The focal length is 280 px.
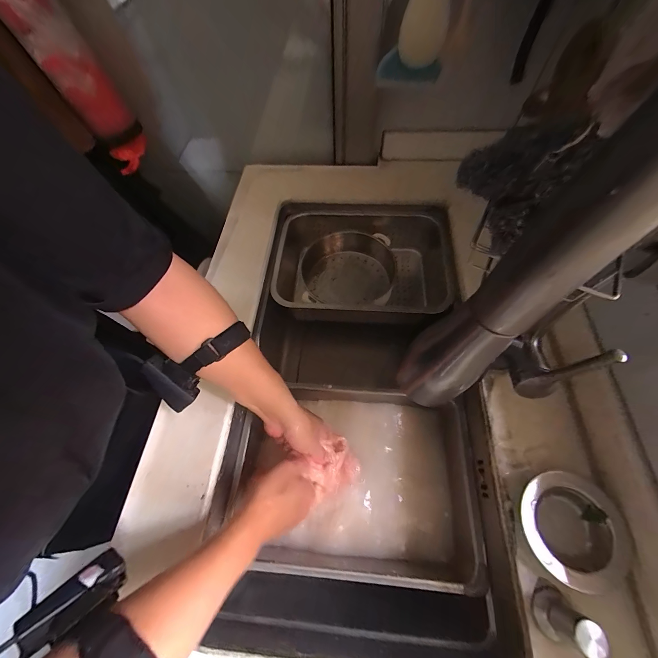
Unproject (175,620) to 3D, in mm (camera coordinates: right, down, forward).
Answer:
(-124, 235, 225)

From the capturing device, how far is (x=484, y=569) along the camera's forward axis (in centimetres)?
36.1

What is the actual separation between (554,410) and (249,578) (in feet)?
1.720

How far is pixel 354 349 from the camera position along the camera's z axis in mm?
710

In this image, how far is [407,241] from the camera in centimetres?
68.4

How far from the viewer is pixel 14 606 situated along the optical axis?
328 mm

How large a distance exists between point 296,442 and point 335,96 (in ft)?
2.060

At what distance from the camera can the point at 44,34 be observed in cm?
41.6

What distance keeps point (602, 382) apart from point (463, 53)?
1.833ft

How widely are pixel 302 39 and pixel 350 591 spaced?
140.2cm

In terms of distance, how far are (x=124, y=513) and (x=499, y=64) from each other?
938 mm

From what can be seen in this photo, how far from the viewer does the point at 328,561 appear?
1.293 feet

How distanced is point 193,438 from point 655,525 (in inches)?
21.24

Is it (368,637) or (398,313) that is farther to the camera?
(398,313)

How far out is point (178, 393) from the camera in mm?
323

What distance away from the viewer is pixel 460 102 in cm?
58.1

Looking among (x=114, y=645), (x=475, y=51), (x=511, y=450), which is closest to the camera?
(x=114, y=645)

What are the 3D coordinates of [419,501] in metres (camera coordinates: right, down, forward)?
(0.143, 0.274, 0.443)

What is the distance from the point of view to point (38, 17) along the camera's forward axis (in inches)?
15.77

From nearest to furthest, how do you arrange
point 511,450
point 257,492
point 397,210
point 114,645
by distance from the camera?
point 114,645 → point 257,492 → point 511,450 → point 397,210

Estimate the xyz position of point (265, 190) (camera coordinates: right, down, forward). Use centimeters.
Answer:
(-14.3, -31.3, 63.2)

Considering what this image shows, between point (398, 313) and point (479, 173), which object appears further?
point (398, 313)

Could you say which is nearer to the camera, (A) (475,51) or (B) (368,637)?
(B) (368,637)
